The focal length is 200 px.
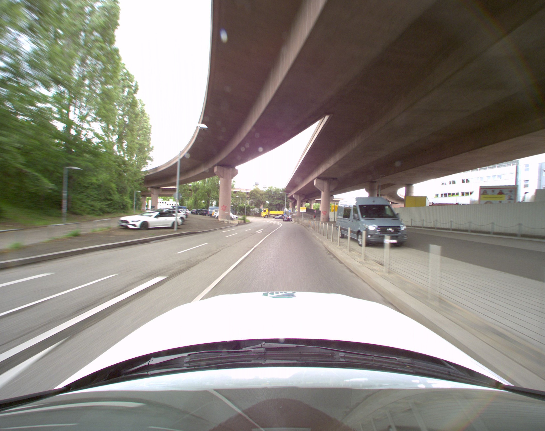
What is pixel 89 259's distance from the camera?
6627 millimetres

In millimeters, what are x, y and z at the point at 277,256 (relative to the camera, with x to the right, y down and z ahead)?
(58, 1511, 7344)

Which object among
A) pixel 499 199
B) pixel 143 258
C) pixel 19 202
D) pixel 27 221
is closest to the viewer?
pixel 143 258

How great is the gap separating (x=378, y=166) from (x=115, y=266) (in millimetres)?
48365

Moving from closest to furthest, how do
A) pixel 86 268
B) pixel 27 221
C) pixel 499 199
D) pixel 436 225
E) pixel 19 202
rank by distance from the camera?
pixel 86 268 < pixel 27 221 < pixel 19 202 < pixel 499 199 < pixel 436 225

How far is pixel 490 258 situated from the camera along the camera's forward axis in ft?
22.8

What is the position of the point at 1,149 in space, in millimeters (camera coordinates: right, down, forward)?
(-12527, -2931, 9292)

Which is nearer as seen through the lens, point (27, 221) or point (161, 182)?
point (27, 221)

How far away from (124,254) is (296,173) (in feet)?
169

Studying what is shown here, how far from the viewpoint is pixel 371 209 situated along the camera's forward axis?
507 inches

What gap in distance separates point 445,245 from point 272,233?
11292 mm

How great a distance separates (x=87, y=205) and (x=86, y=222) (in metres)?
6.83

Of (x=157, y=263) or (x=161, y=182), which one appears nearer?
(x=157, y=263)

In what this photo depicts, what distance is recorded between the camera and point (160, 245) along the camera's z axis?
9800 mm

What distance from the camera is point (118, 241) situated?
9.96 meters

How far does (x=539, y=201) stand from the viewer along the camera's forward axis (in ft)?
58.6

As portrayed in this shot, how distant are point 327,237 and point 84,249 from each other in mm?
11418

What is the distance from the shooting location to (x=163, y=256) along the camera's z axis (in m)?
7.28

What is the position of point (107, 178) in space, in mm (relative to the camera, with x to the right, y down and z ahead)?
(-21832, -4508, 26389)

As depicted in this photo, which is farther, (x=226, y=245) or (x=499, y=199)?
(x=499, y=199)

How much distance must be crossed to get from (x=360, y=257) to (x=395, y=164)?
131 ft

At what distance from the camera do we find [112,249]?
856 cm

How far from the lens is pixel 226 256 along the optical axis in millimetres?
7543
